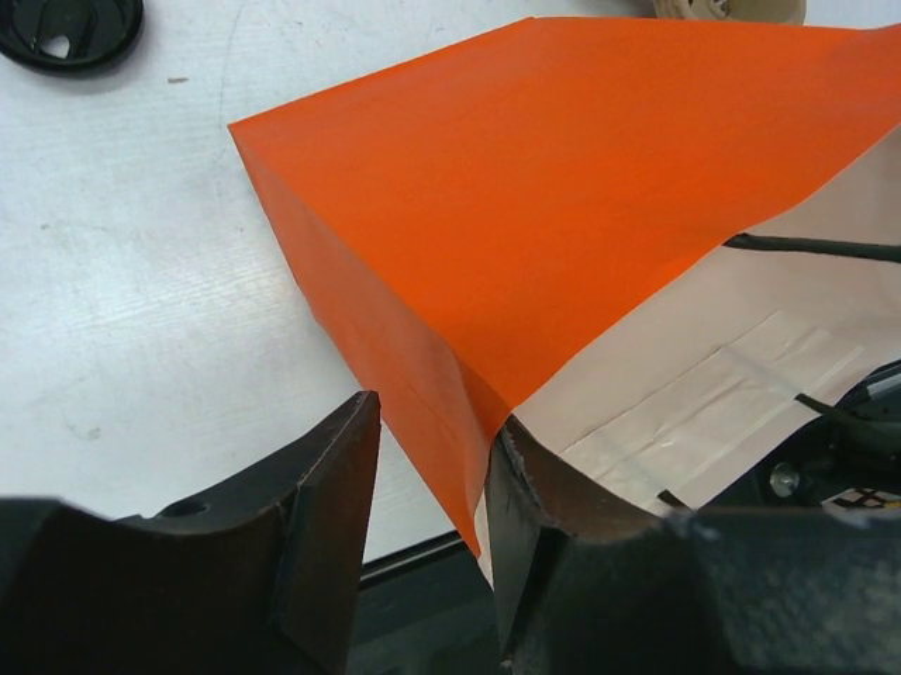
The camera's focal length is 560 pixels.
Would the left arm have the shorter reach to the black lid at (102,28), if arms stood at the photo's left and right edges?
yes

From the wrist camera's view, if the gripper slides left, is it moving away from or toward the black lid at (102,28)?
toward

